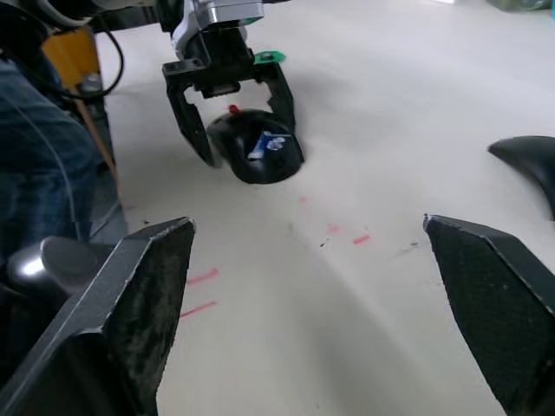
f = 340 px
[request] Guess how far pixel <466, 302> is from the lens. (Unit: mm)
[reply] 82 millimetres
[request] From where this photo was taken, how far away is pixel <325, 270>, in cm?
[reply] 19.6 centimetres
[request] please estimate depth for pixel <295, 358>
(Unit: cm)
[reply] 15.9 centimetres
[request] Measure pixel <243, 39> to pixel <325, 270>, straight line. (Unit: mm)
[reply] 197 millimetres
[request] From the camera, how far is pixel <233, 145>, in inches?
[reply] 10.6 inches
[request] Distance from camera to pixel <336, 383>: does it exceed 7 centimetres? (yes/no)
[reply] yes
